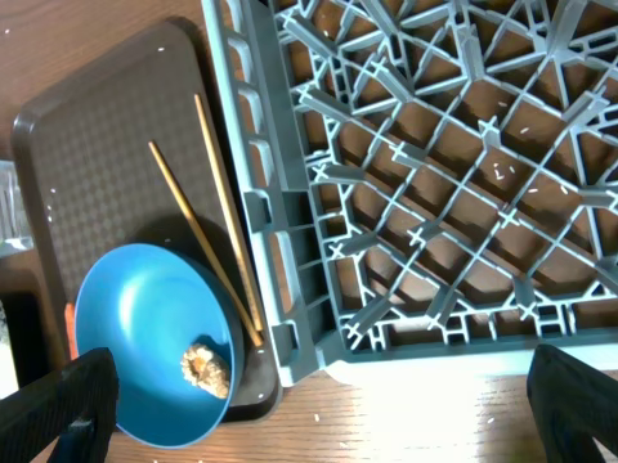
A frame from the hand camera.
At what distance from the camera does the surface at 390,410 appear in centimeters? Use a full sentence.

From the look of it, the surface at 390,410 is 36.7 cm from the camera.

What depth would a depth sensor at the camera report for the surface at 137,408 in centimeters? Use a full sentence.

The surface at 137,408 has a depth from the camera of 44.9 cm.

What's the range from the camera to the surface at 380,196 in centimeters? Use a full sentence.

Looking through the camera, the surface at 380,196 is about 34.8 cm away.

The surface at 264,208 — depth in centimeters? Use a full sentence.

In this image, the depth of the surface at 264,208 is roughly 30.5 cm.

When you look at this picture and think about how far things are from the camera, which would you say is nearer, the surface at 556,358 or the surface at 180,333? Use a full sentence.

Between the surface at 556,358 and the surface at 180,333, the one that comes first in depth is the surface at 556,358.

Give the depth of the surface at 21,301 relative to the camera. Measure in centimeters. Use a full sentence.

The camera sees the surface at 21,301 at a depth of 54.7 cm.

